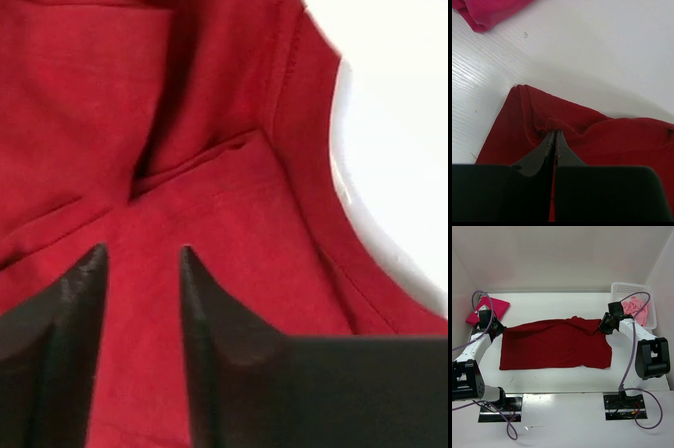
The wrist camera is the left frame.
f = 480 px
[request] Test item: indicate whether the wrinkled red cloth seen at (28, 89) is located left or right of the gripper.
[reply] left
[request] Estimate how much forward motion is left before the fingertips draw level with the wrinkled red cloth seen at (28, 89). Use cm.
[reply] roughly 8.6 cm
